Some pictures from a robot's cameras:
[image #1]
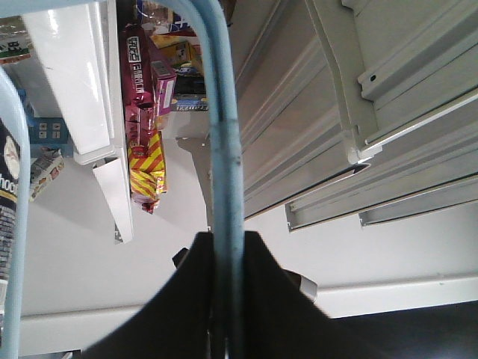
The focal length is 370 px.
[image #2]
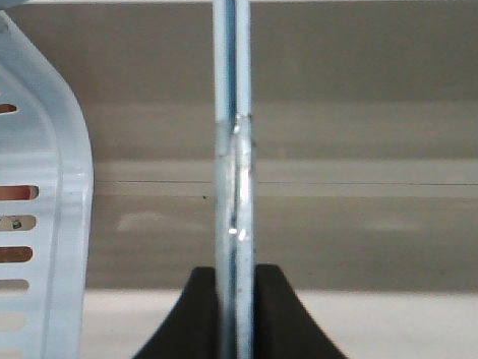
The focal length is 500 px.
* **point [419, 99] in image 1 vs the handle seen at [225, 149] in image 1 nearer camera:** The handle seen at [225, 149] in image 1.
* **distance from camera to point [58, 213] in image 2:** 27.7 cm.
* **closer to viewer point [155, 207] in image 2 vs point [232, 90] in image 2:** Point [232, 90] in image 2.
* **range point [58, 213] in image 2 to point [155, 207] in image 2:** 23.7 cm.
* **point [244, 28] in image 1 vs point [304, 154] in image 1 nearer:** Point [304, 154] in image 1.
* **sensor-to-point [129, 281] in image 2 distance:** 46.1 cm.
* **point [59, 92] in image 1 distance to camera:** 22.3 cm.
